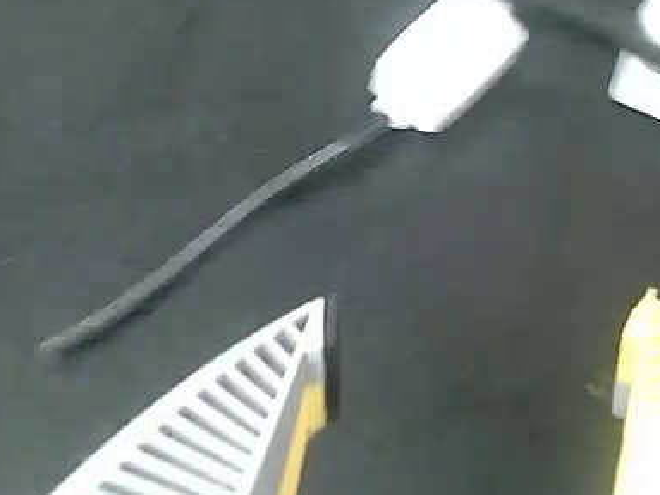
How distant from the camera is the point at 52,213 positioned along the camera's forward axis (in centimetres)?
24.5

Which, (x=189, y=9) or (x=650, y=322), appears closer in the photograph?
(x=650, y=322)

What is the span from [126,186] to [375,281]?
0.276 ft

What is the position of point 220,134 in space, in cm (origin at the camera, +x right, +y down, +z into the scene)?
(-3.6, -3.7, 25.9)

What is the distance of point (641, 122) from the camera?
0.279 m

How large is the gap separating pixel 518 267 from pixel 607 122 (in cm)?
6.8

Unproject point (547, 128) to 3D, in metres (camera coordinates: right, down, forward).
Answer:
(0.078, -0.043, 0.274)

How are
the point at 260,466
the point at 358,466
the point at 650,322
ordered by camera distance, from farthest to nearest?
the point at 358,466 → the point at 650,322 → the point at 260,466

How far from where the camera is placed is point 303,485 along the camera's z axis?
0.750 ft

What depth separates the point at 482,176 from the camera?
26.5 cm

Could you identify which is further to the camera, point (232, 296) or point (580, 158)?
point (580, 158)

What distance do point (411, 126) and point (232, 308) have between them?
0.087m

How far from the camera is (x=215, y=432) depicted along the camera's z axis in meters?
0.098

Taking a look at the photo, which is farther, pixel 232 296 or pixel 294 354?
pixel 232 296

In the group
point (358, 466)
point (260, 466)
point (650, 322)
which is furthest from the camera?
point (358, 466)

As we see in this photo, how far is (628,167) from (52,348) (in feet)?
0.650

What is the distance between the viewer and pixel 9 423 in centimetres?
22.5

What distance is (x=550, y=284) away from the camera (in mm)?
256

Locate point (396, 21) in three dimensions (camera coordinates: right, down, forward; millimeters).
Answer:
(24, -83, 280)

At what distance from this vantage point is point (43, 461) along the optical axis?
0.223 metres

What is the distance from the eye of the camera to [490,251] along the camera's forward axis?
0.257 m

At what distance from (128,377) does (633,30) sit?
0.692 ft

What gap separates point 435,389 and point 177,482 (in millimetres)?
160
